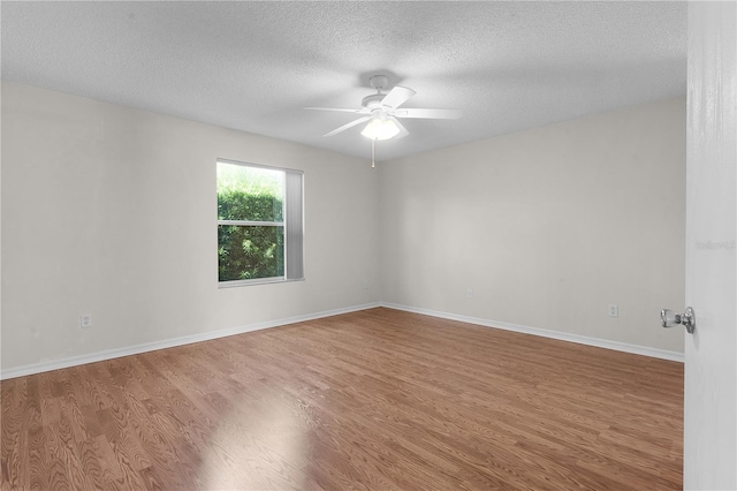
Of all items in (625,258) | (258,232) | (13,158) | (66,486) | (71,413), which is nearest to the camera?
(66,486)

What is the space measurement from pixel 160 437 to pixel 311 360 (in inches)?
59.0

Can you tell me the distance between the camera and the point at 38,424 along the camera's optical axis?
7.13 feet

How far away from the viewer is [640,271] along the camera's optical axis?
11.7 feet

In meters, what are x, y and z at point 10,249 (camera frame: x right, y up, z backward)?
(-2.95, -0.03, -2.97)

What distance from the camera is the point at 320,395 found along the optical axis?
2.60 meters

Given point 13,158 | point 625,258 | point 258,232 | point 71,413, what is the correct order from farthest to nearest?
1. point 258,232
2. point 625,258
3. point 13,158
4. point 71,413

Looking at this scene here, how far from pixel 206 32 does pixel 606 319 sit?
4.39 meters

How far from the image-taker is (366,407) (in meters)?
2.41

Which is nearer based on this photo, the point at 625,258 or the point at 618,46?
the point at 618,46

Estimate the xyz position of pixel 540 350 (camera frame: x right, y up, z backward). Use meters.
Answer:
(1.75, -1.07, -3.65)

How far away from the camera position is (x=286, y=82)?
300 centimetres

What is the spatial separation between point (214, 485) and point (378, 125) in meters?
2.63

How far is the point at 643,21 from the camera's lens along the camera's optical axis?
216 centimetres

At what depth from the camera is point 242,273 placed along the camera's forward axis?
14.9ft

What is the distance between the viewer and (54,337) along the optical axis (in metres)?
3.16

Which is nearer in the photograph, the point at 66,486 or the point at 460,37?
the point at 66,486

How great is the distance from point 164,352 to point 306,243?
220 cm

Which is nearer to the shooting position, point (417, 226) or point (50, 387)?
point (50, 387)

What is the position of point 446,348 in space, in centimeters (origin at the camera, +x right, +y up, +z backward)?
(81, -107, -374)

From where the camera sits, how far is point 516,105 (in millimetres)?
3537

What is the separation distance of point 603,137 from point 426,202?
2.36 m

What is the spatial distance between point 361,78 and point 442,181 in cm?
262
